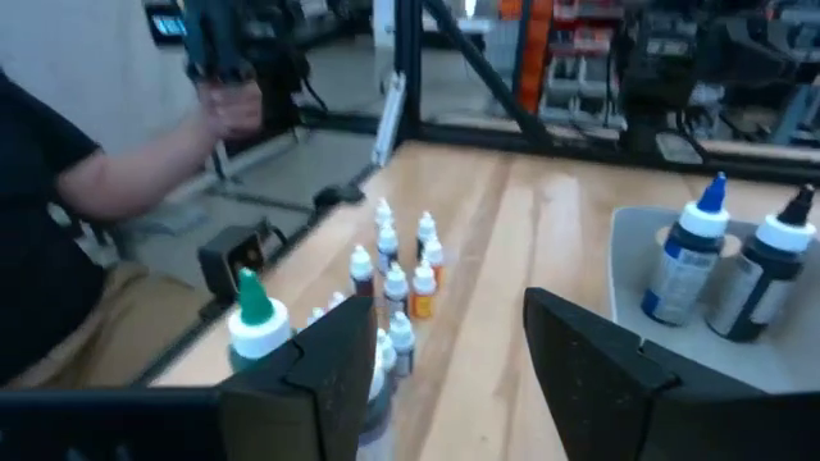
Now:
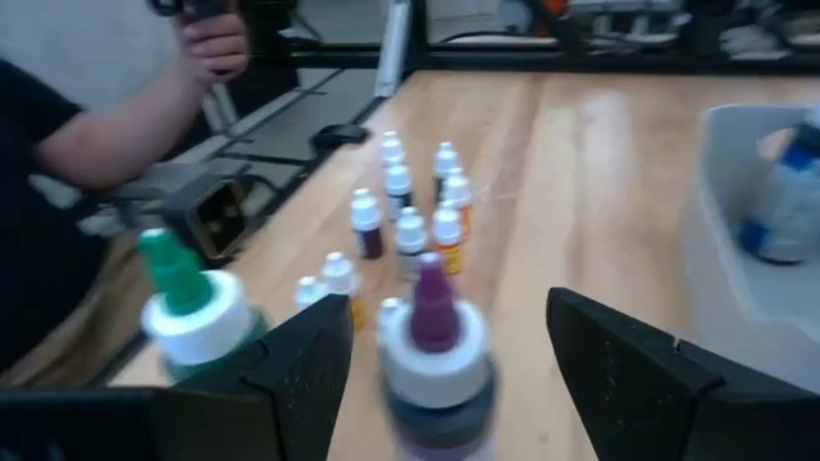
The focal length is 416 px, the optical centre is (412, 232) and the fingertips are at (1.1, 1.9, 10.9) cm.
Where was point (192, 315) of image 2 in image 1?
[261, 325]
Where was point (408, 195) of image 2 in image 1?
[395, 253]
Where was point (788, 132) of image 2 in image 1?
[668, 229]
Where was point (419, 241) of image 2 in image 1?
[402, 290]
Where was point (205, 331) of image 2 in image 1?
[268, 336]
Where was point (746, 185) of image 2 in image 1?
[648, 263]
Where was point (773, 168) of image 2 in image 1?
[662, 253]
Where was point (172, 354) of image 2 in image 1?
[239, 351]
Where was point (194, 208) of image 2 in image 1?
[229, 251]
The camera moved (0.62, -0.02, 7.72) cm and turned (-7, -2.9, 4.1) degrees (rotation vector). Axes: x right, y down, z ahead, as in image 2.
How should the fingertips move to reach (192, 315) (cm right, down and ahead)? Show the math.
In image 1: (261, 325)
Lens distortion: small
Without the rotation = (261, 325) rotated by (7, 2.9, -4.1) degrees = (292, 281)
Parallax in x = 292 − 192 = 100 px
Pixels from centre = 292 − 412 = -120 px
Depth = (focal length × move right − pixels from centre × move ahead) / parallax = (416 × 0.62 − (-120) × 7.72) / 100 = (257.92 − (-926.4)) / 100 = 1184.32 / 100 = 11.8 cm
Right of the camera = (x − centre x) × depth / focal length = (192 − 412) × 11.8 / 416 = -6.2 cm
Down from the camera = (y − centre y) × depth / focal length = (315 − 232) × 11.8 / 416 = 2.4 cm
From the fingertips = (right, down, depth) − fingertips = (-6.2, 2.4, 11.8) − (1.1, 1.9, 10.9) = (-7.3, 0.5, 0.9) cm
Would closing now pinch that exact spot? no
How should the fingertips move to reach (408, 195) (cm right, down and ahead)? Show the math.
In image 1: (395, 253)
Lens distortion: small
Without the rotation = (395, 253) rotated by (7, 2.9, -4.1) degrees = (416, 203)
Parallax in x = 416 − 408 = 8 px, too small to triangulate
Depth by eye ≈ 29.8 cm
Right of the camera = (x − centre x) × depth / focal length = (408 − 412) × 29.8 / 416 = -0.3 cm
Down from the camera = (y − centre y) × depth / focal length = (195 − 232) × 29.8 / 416 = -2.7 cm
From the fingertips = (right, down, depth) − fingertips = (-0.3, -2.7, 29.8) − (1.1, 1.9, 10.9) = (-1.4, -4.6, 18.9) cm
Would closing now pinch that exact spot? no
